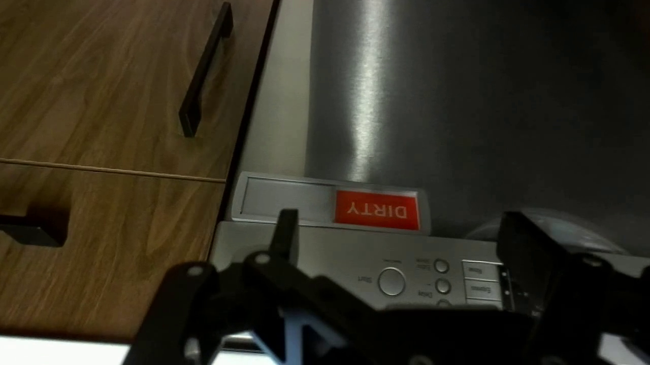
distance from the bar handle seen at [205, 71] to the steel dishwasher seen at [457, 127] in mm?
287

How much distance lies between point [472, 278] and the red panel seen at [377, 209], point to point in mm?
97

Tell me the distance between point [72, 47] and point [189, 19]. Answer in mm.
148

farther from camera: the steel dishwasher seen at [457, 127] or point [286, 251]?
steel dishwasher seen at [457, 127]

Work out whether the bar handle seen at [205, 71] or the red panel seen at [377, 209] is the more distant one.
bar handle

